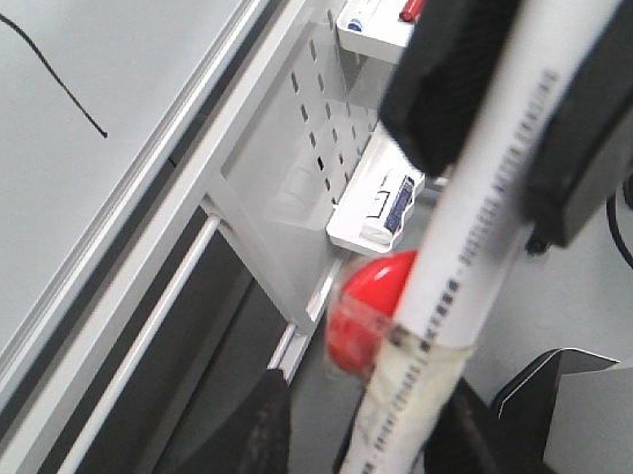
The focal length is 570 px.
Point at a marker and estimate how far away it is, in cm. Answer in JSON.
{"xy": [478, 230], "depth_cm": 7.6}
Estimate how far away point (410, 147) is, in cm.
7.1
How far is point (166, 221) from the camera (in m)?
0.379
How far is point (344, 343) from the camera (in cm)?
10.0
